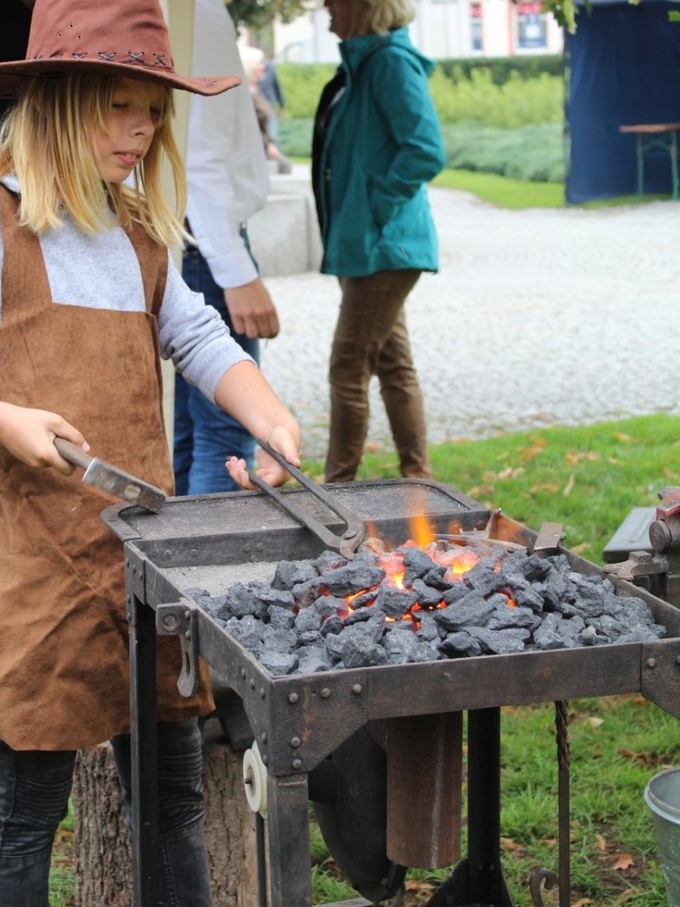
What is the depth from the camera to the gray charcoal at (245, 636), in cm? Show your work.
Opposite edges: (226, 621), (259, 650)
Real size parallel to the image plane ≈ 5.7 cm
Size in pixels = √((259 − 226)² + (650 − 621)²) = 44 px
Focal length ≈ 1580 px
Depth = focal length × real size / size in pixels = 1580 × 5.7 / 44 = 204.7 cm
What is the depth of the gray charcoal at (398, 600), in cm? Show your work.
Opposite edges: (378, 593), (415, 603)
Real size parallel to the image plane ≈ 5.2 cm
Size in pixels = √((415 − 378)² + (603 − 593)²) = 38 px
Depth = focal length × real size / size in pixels = 1580 × 5.2 / 38 = 216.2 cm
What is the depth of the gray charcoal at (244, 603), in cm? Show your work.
Opposite edges: (227, 603), (262, 603)
Real size parallel to the image plane ≈ 4.8 cm
Size in pixels = 262 − 227 = 35 px
Depth = focal length × real size / size in pixels = 1580 × 4.8 / 35 = 216.7 cm
